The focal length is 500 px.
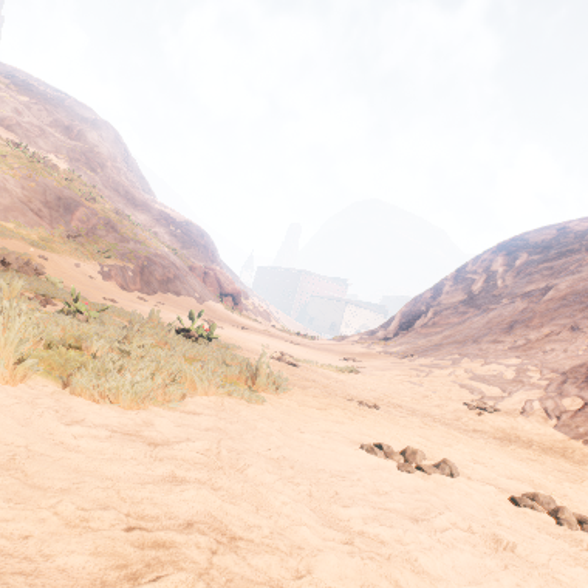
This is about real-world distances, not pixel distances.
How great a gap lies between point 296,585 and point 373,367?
43.4 feet

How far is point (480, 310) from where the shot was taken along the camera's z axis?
85.8 feet

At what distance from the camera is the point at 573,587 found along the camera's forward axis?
245 cm

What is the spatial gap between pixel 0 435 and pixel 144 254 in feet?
86.7

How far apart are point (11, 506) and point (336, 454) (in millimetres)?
2463

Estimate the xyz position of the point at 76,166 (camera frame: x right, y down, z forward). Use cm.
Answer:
(-2208, -1290, 4680)

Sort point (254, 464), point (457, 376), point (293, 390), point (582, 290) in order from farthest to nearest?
point (582, 290), point (457, 376), point (293, 390), point (254, 464)

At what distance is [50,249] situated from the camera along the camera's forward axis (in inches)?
723

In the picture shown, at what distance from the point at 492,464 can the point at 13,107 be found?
5522 centimetres

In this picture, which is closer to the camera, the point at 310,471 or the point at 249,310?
the point at 310,471

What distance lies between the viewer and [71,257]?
19.4 m

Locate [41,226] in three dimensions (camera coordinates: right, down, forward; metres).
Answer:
(-11.54, -3.05, 20.90)

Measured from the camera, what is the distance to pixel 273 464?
2815 millimetres

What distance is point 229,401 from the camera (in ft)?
14.2

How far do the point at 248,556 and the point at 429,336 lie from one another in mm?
25092

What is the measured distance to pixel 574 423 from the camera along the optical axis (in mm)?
8720

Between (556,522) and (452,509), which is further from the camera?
(556,522)

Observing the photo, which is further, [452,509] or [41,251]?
[41,251]

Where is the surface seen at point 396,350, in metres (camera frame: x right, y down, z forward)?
(4.46, 2.54, 23.72)

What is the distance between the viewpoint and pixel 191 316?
8.82 meters

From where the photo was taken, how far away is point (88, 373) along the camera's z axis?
3416mm

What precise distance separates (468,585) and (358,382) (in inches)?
340

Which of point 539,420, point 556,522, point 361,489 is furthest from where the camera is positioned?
point 539,420
